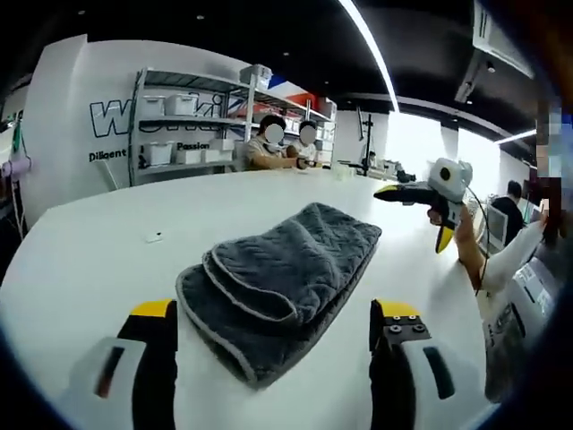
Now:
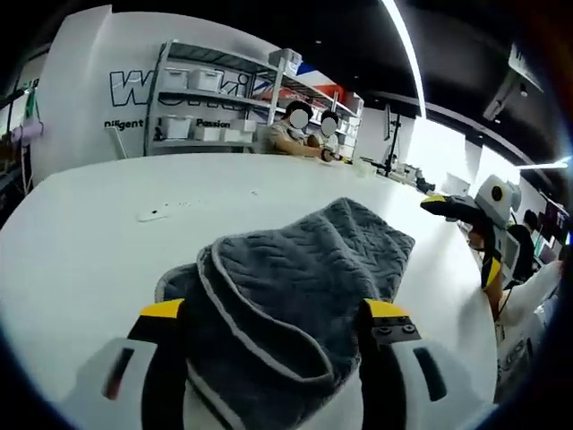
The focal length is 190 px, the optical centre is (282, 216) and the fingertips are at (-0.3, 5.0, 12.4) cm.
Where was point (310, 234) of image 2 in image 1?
[284, 235]
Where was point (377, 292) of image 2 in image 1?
[336, 269]
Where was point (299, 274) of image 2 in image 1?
[276, 263]
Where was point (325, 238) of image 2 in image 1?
[296, 236]
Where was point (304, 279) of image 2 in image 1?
[280, 265]
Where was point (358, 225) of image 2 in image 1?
[326, 223]
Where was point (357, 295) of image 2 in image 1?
[316, 271]
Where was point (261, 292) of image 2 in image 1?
[250, 276]
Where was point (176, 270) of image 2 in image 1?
[189, 270]
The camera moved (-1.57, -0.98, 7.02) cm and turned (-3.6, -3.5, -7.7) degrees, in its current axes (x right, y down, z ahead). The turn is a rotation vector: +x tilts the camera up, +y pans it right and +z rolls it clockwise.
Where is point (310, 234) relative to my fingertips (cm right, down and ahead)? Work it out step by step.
In image 1: (284, 235)
Lens distortion: small
Corrected for the turn = (284, 235) rotated by (3.6, 3.5, 7.7) degrees = (294, 224)
Parallax in x = 294 - 310 = -16 px
Pixels from centre = 294 - 282 = 12 px
Depth = (focal length · move right - pixels from centre · move ahead) / parallax = (190 · (-1.57) - 12 · 7.02) / (-16) = (-298.3 - 84.24) / (-16) = -382.54 / (-16) = 23.9 cm
Right of the camera = (x - centre x) · depth / focal length = (310 - 282) · 23.9 / 190 = 3.5 cm
Down from the camera = (y - centre y) · depth / focal length = (234 - 216) · 23.9 / 190 = 2.3 cm
From the fingertips = (right, down, depth) - fingertips = (3.5, 2.3, 23.9) - (-0.3, 5.0, 12.4) = (3.8, -2.7, 11.5) cm
Would closing now pinch that exact spot? no
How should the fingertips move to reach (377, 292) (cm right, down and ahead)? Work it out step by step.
In image 1: (336, 269)
Lens distortion: too large to triangulate
Depth ≈ 15.4 cm
Right of the camera ≈ 9.0 cm
Down from the camera ≈ 7.3 cm
From the fingertips = (right, down, depth) - fingertips = (9.0, 7.3, 15.4) - (-0.3, 5.0, 12.4) = (9.3, 2.3, 3.0) cm
Would closing now pinch that exact spot? no
